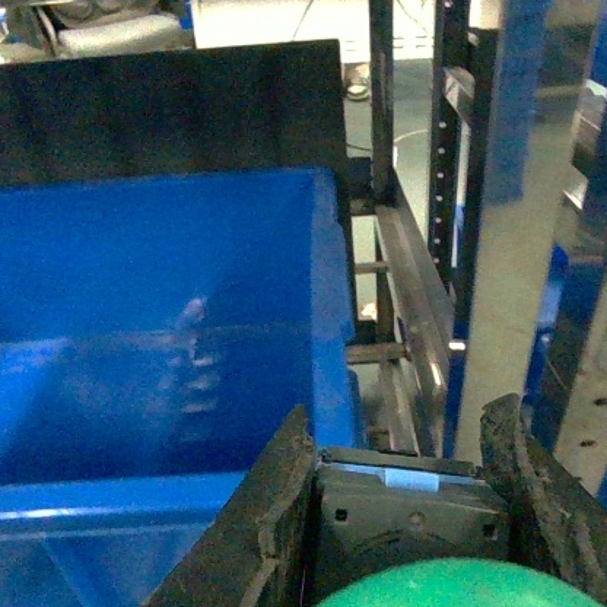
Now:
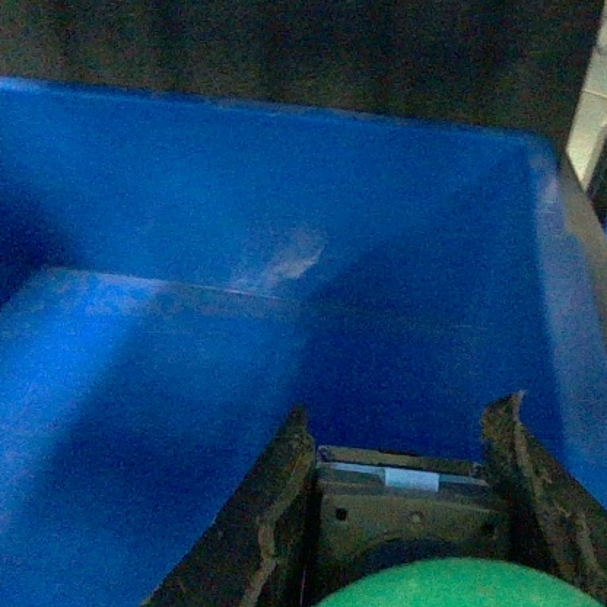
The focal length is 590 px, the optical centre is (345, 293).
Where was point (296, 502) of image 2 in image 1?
on the gripper
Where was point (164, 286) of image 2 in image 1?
[66, 341]
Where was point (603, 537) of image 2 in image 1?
on the gripper
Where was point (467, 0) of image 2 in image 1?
[248, 83]
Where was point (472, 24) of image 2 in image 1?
[255, 98]
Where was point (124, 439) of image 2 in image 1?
[48, 458]
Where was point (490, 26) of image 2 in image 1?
[269, 98]
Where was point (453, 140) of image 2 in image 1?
[262, 181]
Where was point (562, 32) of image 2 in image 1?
[318, 94]
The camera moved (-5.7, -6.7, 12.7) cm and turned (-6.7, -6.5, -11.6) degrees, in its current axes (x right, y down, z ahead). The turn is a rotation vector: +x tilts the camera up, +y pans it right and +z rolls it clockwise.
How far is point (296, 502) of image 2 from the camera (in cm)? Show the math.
Match in image 1: it moves with the camera, so can't triangulate
Depth by eye ≈ 7.6 cm
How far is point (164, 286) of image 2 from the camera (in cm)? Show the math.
Match in image 1: (66, 341)
Lens distortion: small
Corrected for the turn = (66, 341) rotated by (6.7, 6.5, 11.6) degrees = (146, 224)
Parallax in y = 224 − 286 = -62 px
Pixels from centre = 224 − 293 = -69 px
Depth = (focal length × move down − pixels from centre × move ahead) / parallax = (590 × (-6.7) − (-69) × 12.7) / (-62) = (-3953 − (-876.3)) / (-62) = -3076.7 / (-62) = 49.6 cm
